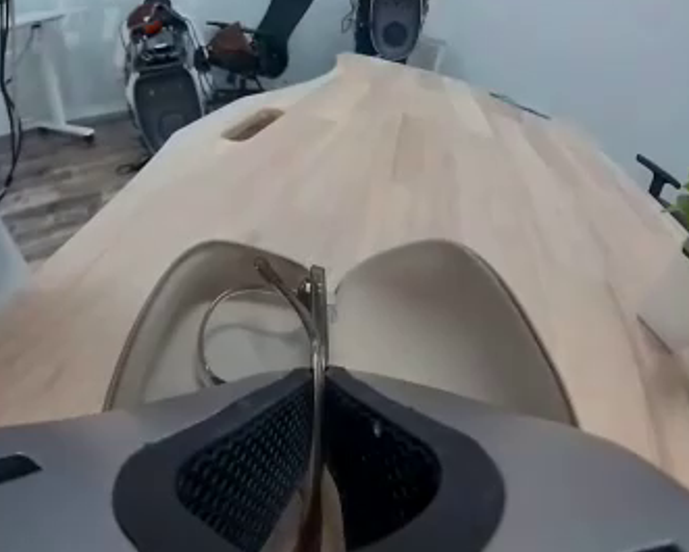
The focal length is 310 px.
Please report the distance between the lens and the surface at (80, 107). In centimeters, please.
It's roughly 152.7cm from the lens.
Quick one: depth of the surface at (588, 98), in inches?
Its depth is about 66.0in.
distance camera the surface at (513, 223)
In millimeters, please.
That's 281mm.
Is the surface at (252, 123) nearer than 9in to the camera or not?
No
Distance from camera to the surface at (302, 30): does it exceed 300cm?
No
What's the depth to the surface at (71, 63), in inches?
I'd say 51.6in.
